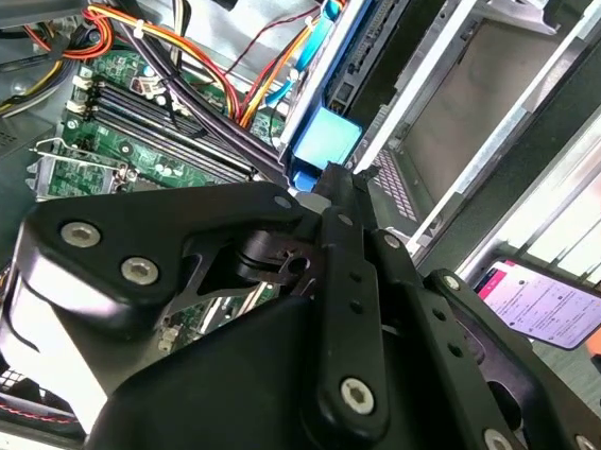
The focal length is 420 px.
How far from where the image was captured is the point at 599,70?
156mm

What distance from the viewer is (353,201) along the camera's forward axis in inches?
5.58

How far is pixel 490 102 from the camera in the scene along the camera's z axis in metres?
0.23

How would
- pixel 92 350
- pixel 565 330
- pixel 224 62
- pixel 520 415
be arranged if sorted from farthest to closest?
pixel 565 330 → pixel 224 62 → pixel 520 415 → pixel 92 350

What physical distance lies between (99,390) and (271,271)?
0.177 feet

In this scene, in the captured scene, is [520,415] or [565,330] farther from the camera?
[565,330]

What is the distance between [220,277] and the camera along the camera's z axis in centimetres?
10.8

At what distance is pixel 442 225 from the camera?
0.20 m

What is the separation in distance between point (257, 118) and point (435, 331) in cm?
27.0

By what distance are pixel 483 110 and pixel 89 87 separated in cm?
27.2

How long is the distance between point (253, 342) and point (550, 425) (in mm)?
63

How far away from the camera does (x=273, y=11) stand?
0.30 meters

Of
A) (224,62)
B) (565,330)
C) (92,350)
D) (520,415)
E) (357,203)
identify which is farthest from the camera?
(565,330)

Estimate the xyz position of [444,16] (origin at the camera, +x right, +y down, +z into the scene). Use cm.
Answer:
(5.9, -8.5, 16.7)

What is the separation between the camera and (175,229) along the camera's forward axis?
85 millimetres

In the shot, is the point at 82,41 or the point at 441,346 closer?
the point at 441,346

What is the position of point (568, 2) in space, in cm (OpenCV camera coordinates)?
(9.9, -8.2, 15.0)

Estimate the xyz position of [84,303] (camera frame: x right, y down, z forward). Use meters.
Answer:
(-0.035, 0.012, 0.068)

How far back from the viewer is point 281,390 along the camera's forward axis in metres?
0.07

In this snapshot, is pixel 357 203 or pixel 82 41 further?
pixel 82 41

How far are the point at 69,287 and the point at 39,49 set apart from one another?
311 millimetres

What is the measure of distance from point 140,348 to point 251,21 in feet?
0.96

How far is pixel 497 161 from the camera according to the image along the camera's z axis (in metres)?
0.18
